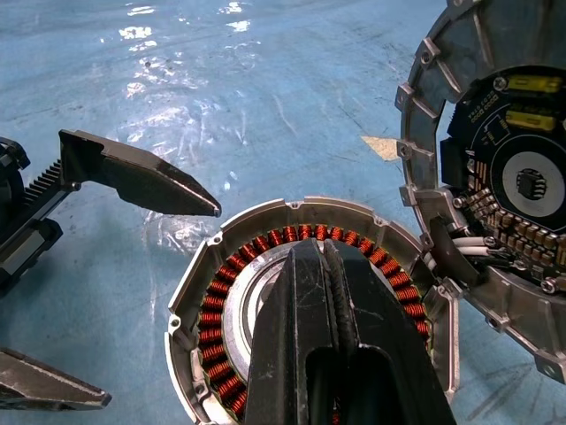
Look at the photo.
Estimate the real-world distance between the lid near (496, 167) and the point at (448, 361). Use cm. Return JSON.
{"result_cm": 5.9}
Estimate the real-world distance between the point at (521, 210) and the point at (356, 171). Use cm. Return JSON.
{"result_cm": 12.1}
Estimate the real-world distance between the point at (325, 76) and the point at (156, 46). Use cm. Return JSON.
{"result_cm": 15.3}
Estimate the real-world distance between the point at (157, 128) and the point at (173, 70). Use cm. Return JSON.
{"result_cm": 7.4}
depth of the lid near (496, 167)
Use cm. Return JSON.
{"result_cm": 8.6}
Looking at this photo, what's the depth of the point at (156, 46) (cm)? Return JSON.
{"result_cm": 30.2}
